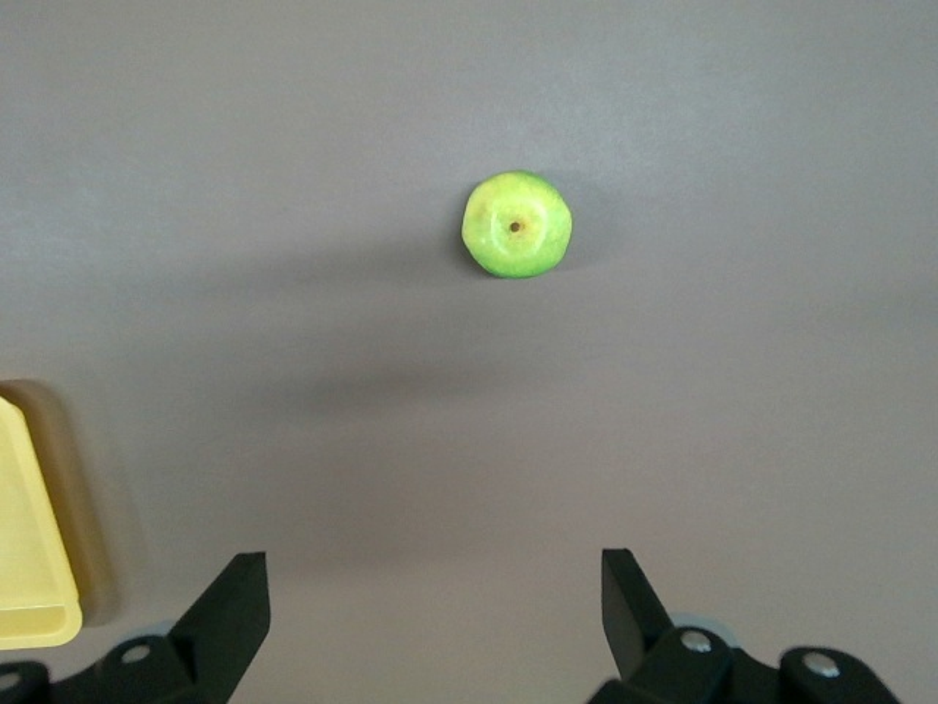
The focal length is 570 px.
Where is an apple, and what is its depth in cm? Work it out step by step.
Position in the image: (516, 220)
Edge pixels: (507, 276), (528, 171)
Apparent span = √((528 − 507)² + (276 − 171)²) = 107 px
Actual span ≈ 7.5 cm
Distance = focal length × actual span / apparent span = 570 × 7.5 / 107 = 40.0 cm
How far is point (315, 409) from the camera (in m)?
0.507
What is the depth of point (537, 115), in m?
0.438
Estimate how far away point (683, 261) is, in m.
0.465
